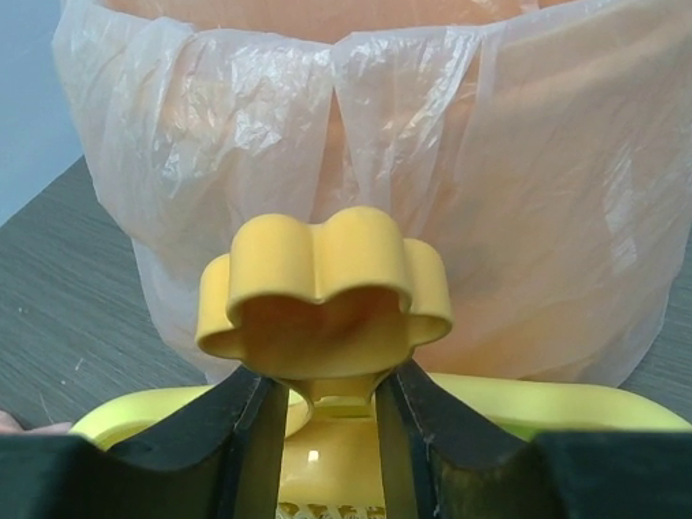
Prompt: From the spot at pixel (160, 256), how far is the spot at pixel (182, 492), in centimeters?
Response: Around 14.2 cm, point to point.

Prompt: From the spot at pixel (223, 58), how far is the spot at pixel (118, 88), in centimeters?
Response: Around 3.9 cm, point to point.

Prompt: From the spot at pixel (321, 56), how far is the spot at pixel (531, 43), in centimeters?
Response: Around 4.6 cm, point to point.

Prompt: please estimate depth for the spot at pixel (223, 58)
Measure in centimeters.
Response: Close to 13.3 cm.

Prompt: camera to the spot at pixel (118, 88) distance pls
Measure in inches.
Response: Close to 6.0 in.

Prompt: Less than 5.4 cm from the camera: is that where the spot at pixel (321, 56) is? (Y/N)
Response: N

